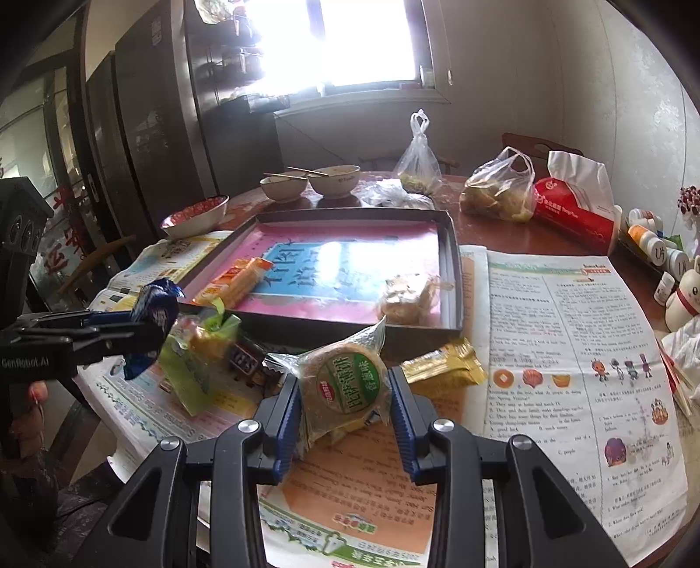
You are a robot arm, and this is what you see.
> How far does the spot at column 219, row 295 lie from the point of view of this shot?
~0.252 m
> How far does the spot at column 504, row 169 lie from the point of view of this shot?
~0.367 m
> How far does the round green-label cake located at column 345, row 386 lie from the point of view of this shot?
~0.102 m
